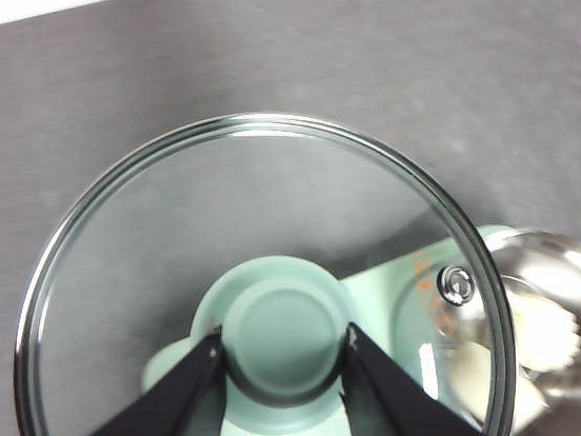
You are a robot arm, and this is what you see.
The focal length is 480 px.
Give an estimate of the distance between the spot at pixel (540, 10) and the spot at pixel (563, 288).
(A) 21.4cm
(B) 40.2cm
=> B
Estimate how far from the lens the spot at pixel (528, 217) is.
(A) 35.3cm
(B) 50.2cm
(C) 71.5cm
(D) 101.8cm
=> B
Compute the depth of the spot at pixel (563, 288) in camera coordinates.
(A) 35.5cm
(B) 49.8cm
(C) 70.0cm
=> A
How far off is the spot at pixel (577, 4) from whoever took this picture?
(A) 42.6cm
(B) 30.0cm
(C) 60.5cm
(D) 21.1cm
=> C
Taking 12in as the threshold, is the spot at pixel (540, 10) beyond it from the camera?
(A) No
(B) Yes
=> B
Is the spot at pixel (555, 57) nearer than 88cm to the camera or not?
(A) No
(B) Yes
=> B
